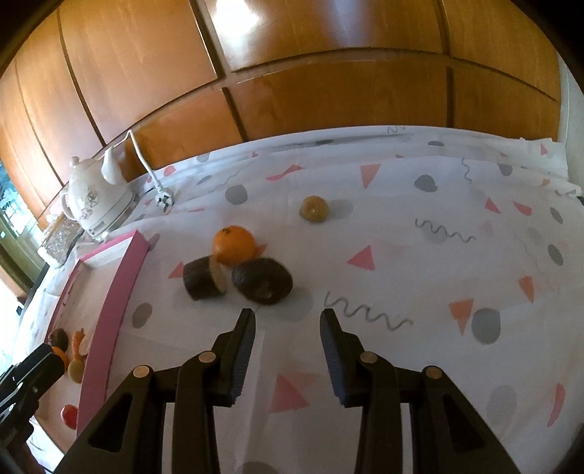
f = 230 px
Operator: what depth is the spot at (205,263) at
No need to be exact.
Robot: 0.17 m
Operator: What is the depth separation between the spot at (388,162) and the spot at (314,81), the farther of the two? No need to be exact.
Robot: 0.06 m
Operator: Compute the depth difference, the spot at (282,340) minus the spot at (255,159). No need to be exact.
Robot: -0.19 m
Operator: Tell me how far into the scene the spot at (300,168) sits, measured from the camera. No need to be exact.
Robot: 0.30 m
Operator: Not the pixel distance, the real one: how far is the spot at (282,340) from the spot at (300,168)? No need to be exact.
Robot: 0.24 m
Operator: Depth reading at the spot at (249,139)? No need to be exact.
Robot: 0.38 m
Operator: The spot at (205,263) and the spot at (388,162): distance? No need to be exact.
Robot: 0.22 m
